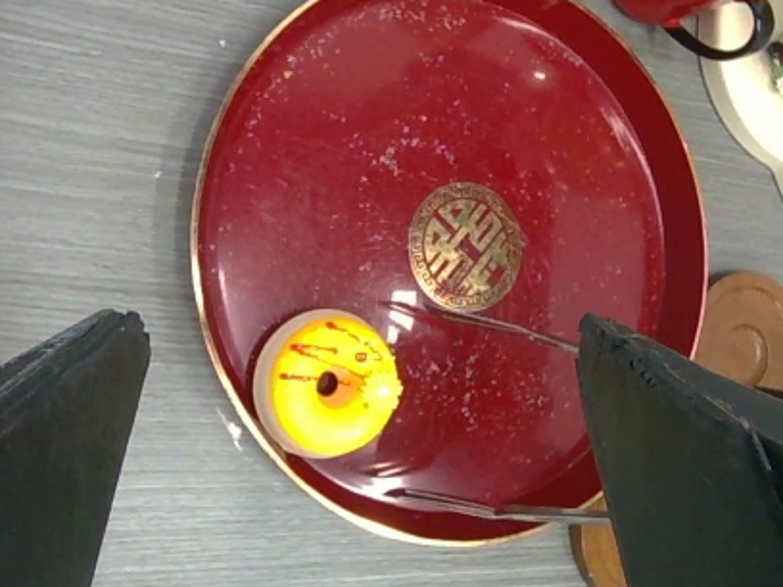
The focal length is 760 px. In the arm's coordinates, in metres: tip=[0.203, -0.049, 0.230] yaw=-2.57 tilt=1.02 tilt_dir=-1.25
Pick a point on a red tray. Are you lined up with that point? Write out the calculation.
Red tray: at (442, 135)
Where the gripper would land if lowered straight down: (184, 315)
Gap right in the picture ≈ 0.133 m
Gap up in the picture ≈ 0.096 m
Picture right, in the arm's axes = (cos(yaw), sin(yaw)) = (cos(-2.57), sin(-2.57)) = (-0.841, -0.541)
Picture up, in the arm's axes = (-sin(yaw), cos(yaw)) = (0.541, -0.841)
Move = gap right × picture right + gap up × picture up = 0.133 × (-0.841, -0.541) + 0.096 × (0.541, -0.841) = (-0.060, -0.153) m
Goal = tip + move = (0.203, -0.049) + (-0.060, -0.153) = (0.143, -0.202) m
Distance to move = √((-0.060)² + (-0.153)²) = 0.164 m
Lined up (within 0.02 m)? 0.164 ≥ 0.02, so no
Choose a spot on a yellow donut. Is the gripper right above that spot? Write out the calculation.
Yellow donut: at (327, 386)
Where the gripper would land if lowered straight down: (184, 315)
Gap right in the picture ≈ 0.064 m
Gap up in the picture ≈ -0.033 m
Picture right, in the arm's axes = (cos(yaw), sin(yaw)) = (cos(-2.57), sin(-2.57)) = (-0.841, -0.541)
Picture up, in the arm's axes = (-sin(yaw), cos(yaw)) = (0.541, -0.841)
Move = gap right × picture right + gap up × picture up = 0.064 × (-0.841, -0.541) + (-0.033) × (0.541, -0.841) = (-0.072, -0.007) m
Goal = tip + move = (0.203, -0.049) + (-0.072, -0.007) = (0.131, -0.056) m
Distance to move = √((-0.072)² + (-0.007)²) = 0.072 m
Lined up (within 0.02 m)? 0.072 ≥ 0.02, so no
